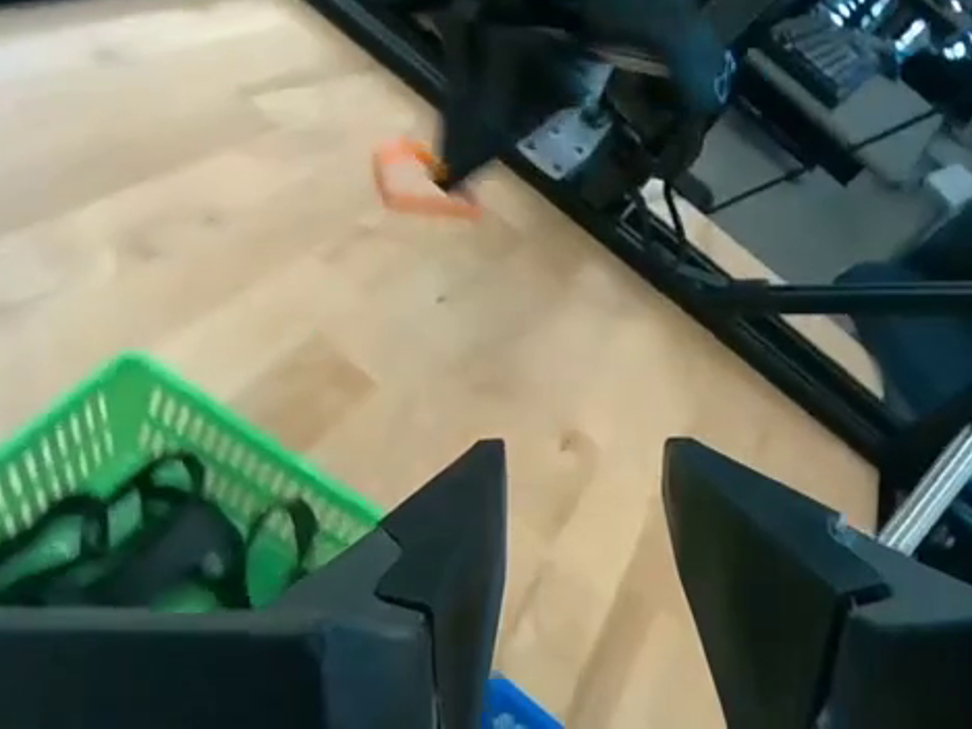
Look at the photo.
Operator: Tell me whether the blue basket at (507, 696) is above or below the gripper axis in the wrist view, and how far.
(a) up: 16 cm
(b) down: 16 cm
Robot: b
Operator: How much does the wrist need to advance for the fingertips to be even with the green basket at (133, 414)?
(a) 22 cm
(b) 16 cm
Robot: b
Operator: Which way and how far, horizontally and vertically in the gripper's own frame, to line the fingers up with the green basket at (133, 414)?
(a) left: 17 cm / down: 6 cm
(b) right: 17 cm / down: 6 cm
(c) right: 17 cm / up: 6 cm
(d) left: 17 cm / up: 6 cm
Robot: a
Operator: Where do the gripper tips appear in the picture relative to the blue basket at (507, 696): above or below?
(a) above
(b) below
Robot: a
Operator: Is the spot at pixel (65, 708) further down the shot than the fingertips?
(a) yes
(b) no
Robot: a
